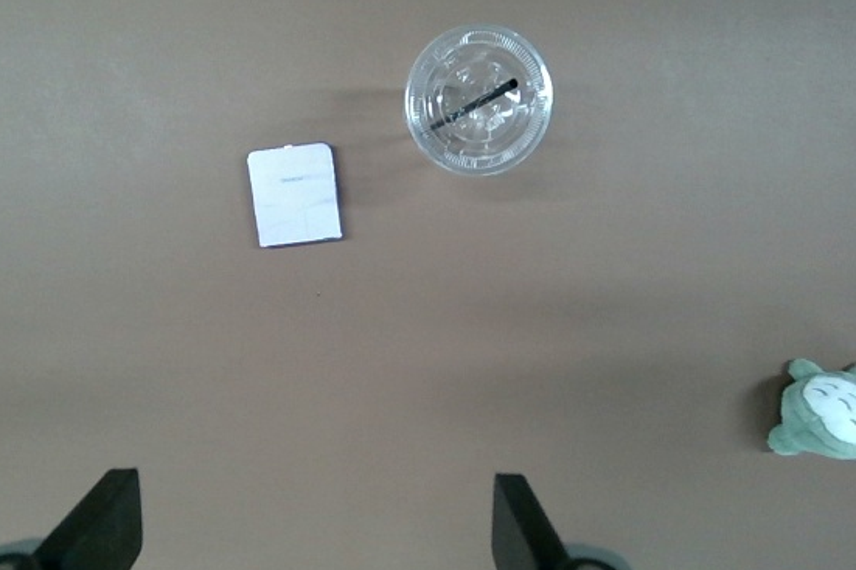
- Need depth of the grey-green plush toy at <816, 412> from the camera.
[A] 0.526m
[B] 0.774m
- [A]
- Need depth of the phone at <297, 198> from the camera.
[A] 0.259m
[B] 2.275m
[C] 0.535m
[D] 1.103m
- [C]
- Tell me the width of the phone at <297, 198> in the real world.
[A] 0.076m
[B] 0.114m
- [A]
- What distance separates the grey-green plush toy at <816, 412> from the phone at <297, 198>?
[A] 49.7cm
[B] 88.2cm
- [A]
